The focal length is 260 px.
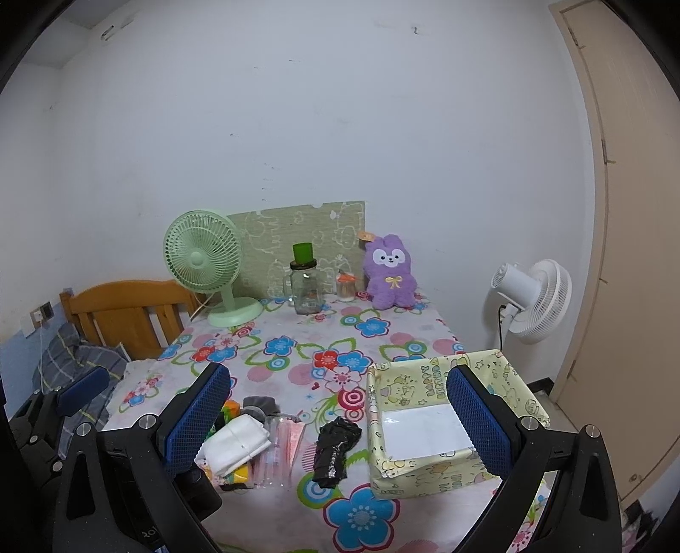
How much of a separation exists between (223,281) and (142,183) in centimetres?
55.2

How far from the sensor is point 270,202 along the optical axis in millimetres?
749

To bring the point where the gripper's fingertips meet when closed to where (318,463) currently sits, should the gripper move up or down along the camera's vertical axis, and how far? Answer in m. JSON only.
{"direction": "down", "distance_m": 0.177}

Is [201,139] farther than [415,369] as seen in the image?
Yes

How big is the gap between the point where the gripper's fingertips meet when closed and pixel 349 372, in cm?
36.6

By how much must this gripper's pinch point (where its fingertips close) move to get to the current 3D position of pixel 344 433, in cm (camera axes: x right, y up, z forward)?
(0.8, -14.7, 17.5)

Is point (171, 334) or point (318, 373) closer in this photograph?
point (318, 373)

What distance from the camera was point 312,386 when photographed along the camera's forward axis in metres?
0.45

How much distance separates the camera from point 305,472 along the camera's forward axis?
0.922ft

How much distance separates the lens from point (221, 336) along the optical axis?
2.081 feet

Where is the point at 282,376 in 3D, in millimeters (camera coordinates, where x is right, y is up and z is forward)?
(-107, -162, 478)

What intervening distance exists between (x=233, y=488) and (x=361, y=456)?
17.6 cm

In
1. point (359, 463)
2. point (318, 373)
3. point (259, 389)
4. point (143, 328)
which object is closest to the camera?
point (359, 463)

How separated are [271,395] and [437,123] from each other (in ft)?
2.84

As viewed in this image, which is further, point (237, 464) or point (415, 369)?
point (415, 369)

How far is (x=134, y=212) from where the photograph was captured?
0.72m

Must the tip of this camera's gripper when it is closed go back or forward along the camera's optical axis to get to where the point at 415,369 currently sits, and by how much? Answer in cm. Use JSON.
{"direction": "forward", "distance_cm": 20.2}

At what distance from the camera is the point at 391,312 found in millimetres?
691

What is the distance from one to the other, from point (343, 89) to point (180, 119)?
544 millimetres

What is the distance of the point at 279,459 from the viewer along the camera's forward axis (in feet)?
0.91

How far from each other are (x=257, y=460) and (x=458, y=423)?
0.28m

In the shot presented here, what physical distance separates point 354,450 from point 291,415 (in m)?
0.12

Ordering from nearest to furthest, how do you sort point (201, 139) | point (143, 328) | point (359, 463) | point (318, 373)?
point (359, 463) < point (318, 373) < point (201, 139) < point (143, 328)

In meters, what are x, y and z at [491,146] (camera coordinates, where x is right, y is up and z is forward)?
(0.520, 0.491, 0.675)

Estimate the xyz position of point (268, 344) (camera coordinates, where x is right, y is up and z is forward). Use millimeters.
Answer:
(-160, -123, 586)

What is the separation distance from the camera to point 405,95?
625mm

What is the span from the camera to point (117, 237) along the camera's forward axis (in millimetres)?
747
